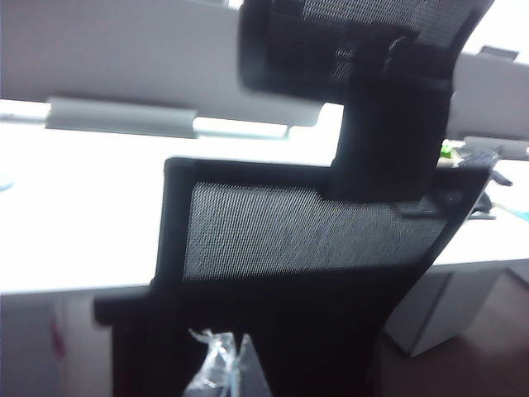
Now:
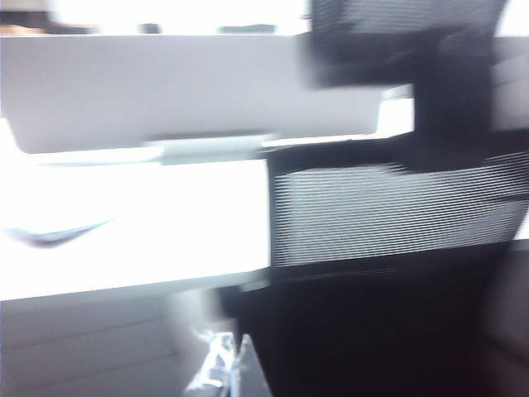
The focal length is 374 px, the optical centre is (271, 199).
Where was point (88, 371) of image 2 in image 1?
out of view
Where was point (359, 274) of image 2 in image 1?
[257, 290]
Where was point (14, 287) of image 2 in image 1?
out of view
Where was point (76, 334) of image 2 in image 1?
out of view
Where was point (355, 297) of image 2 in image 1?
[248, 311]
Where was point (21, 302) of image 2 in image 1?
out of view
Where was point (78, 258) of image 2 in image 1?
out of view
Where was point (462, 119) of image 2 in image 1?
[390, 158]
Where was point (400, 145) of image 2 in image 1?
[323, 174]
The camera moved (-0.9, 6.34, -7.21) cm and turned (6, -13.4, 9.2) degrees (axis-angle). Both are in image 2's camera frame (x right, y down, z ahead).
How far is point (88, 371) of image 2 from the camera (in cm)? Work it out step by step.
Same point in image 1: out of view, so can't triangulate
Depth ≈ 89.0 cm
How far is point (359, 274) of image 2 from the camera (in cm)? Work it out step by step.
Same point in image 1: (257, 290)
Lens distortion: small
Without the rotation = (257, 290) rotated by (-6, 13.4, -9.2) degrees = (365, 329)
Parallax in y = 329 - 274 = 55 px
Pixels from centre = 329 - 199 = 130 px
Depth = (focal length · move down - pixels from centre · move ahead) / parallax = (374 · 6.34 - 130 · (-7.21)) / 55 = (2371.16 - (-937.3)) / 55 = 3308.46 / 55 = 60.2 cm
